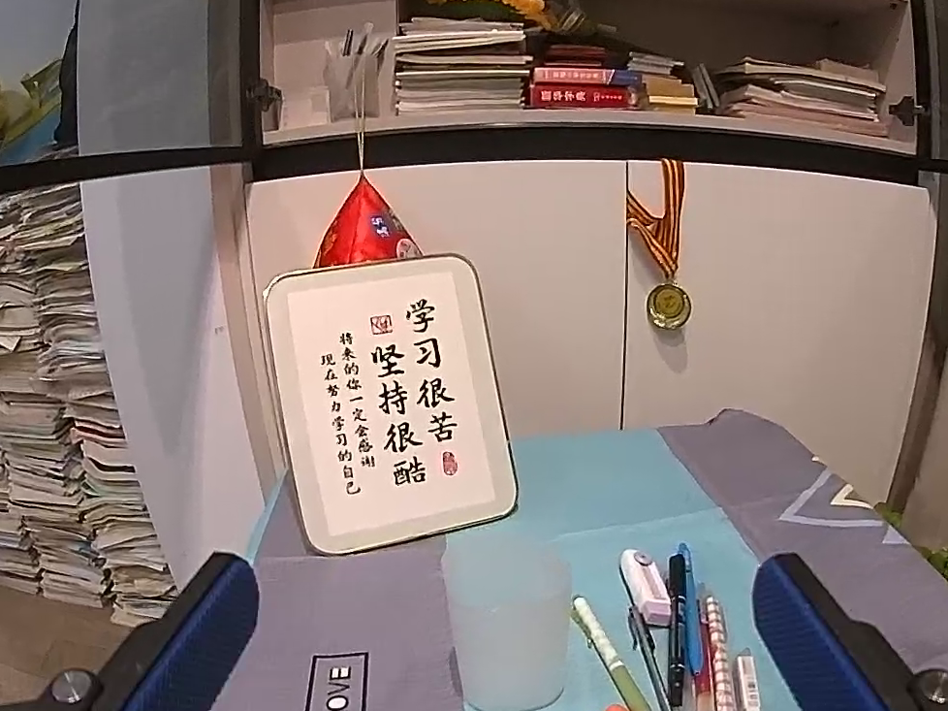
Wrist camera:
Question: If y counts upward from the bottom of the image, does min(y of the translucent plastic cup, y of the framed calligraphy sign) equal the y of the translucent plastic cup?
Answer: yes

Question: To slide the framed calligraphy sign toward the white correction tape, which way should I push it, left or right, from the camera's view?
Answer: right

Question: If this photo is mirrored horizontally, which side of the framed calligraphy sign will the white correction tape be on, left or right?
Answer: left

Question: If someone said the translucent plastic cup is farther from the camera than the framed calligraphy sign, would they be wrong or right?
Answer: wrong

